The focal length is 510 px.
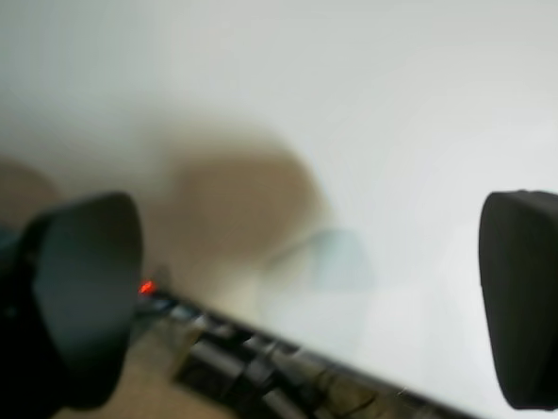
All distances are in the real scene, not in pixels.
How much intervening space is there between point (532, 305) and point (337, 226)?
3.38 inches

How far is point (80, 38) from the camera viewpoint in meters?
0.160

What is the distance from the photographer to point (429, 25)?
0.533 feet

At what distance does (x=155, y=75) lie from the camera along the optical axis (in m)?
0.160

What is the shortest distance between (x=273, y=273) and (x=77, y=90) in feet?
0.257

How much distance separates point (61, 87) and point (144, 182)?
0.036 metres

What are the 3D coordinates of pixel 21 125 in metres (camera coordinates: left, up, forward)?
(0.074, 0.024, 0.157)

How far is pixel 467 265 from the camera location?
155mm

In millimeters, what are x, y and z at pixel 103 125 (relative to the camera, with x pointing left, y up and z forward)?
(51, 24, 158)

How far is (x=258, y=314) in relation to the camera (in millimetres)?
153

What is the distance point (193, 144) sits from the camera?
0.520ft

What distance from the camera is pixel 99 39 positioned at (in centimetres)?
16.0

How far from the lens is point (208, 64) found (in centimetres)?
16.1

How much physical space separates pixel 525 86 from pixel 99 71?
13.1 cm

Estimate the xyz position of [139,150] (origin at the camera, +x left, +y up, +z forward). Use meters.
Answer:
(0.041, 0.017, 0.158)

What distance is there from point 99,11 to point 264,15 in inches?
1.91

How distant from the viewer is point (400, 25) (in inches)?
6.39

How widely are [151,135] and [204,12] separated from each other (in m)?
0.040
